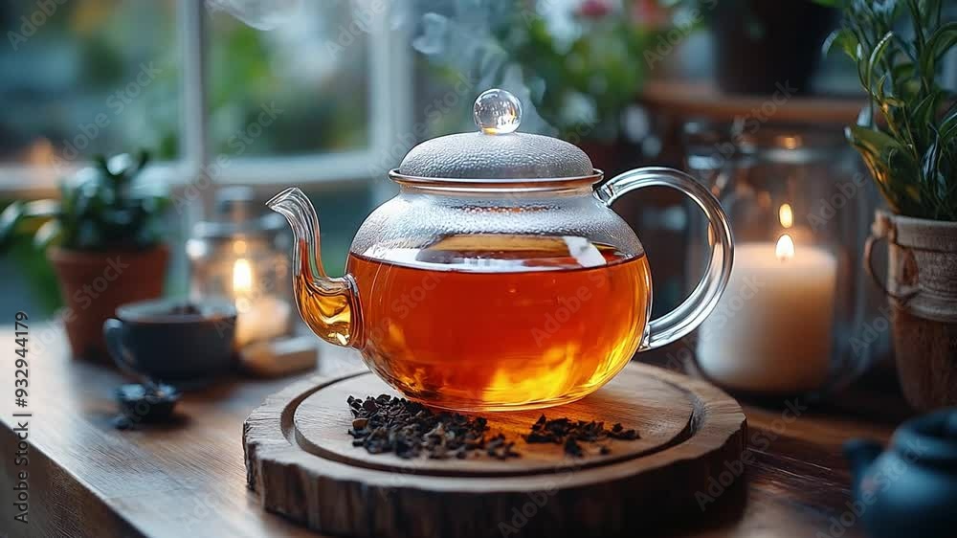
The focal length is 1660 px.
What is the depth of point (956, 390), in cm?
84.9
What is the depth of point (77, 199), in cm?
105.2
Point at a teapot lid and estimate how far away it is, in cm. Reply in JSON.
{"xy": [497, 148], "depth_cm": 79.6}
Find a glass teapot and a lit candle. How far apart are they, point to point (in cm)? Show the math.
Glass teapot: at (497, 269), depth ≈ 77.3 cm
Lit candle: at (772, 320), depth ≈ 93.1 cm
Offset across the image ≈ 15.9 cm
Depth offset = 93.1 - 77.3 = 15.8 cm
Total distance = √(offset across the image² + depth offset²) = √(15.9² + 15.8²) = 22.4 cm
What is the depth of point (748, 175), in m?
0.964
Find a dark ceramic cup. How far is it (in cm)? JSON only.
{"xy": [173, 340], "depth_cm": 95.6}
